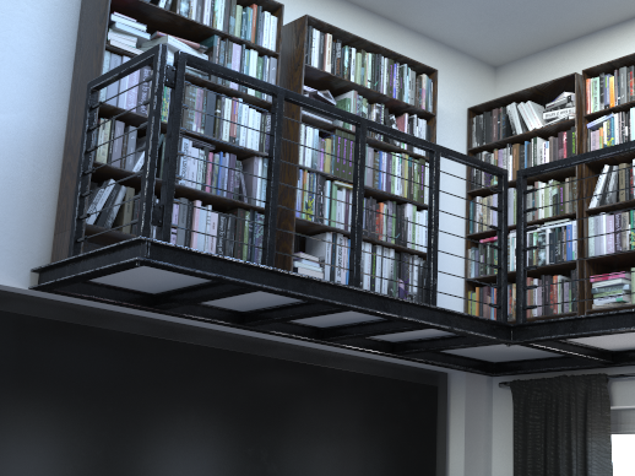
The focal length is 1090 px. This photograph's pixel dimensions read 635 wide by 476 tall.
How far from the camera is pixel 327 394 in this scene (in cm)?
611

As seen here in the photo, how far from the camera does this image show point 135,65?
181 inches

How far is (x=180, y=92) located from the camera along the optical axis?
4.48 meters

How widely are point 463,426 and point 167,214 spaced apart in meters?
3.00

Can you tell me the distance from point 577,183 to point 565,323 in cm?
122

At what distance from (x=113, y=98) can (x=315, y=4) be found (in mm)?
1787

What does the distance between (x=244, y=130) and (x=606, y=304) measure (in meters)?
2.21

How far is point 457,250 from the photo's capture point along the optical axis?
684 centimetres

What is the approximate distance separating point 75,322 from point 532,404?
280 cm

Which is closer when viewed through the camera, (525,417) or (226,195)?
(226,195)

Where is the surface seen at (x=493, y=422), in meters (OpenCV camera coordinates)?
(1.09, 1.15, 6.79)

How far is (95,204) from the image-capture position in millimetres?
4907

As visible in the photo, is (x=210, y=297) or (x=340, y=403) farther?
(x=340, y=403)

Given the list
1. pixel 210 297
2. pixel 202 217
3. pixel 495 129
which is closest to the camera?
pixel 210 297

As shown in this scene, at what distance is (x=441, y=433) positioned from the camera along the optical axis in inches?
262

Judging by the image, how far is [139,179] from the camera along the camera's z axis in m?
5.11

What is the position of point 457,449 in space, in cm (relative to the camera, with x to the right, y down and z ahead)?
(85, 128, 663)

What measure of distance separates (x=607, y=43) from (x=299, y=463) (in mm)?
3164

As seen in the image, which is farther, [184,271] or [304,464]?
[304,464]

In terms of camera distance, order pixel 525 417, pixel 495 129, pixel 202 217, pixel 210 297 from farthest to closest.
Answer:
pixel 495 129, pixel 525 417, pixel 202 217, pixel 210 297

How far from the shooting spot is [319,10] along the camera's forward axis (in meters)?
6.39

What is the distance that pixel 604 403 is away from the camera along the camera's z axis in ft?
20.0

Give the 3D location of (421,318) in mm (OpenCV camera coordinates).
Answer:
(494, 383, 5209)
